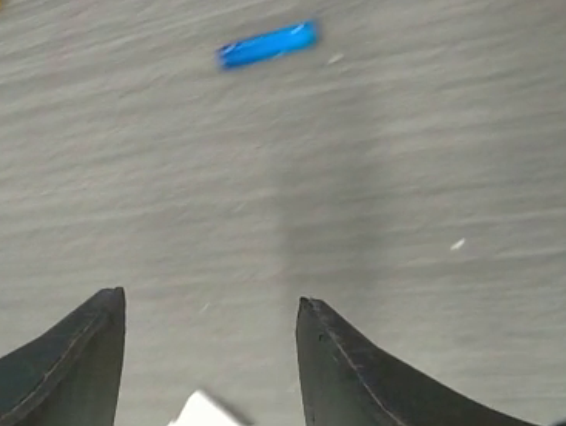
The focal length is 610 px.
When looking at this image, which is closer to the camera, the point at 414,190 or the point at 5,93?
the point at 414,190

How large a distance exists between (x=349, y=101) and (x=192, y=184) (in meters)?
0.079

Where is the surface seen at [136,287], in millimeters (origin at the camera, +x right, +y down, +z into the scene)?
(-71, 36, 285)

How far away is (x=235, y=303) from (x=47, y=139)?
0.131 metres

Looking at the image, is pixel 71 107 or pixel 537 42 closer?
pixel 537 42

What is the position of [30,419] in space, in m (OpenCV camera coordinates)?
(-0.032, 0.026, 0.073)

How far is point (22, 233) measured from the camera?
30.6 centimetres

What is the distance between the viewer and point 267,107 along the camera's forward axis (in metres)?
0.265

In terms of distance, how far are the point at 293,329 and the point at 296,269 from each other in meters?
0.026

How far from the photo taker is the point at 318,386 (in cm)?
11.6

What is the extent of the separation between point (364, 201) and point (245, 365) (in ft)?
0.292

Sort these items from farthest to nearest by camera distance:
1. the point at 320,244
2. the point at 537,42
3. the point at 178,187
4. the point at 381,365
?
the point at 178,187 > the point at 320,244 > the point at 537,42 > the point at 381,365

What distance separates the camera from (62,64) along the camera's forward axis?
299 millimetres

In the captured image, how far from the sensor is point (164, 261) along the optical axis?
0.280 meters

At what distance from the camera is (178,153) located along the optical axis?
0.279 meters

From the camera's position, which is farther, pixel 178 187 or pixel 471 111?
pixel 178 187

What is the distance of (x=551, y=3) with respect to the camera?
23.2cm

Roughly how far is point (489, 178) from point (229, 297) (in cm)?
11.8

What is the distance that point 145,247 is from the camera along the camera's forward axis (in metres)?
0.283

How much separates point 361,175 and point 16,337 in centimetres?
20.0

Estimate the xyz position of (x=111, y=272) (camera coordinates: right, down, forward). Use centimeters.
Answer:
(-8.4, 2.9, 28.9)

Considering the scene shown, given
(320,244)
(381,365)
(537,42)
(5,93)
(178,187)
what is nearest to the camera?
(381,365)

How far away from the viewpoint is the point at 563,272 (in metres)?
0.230
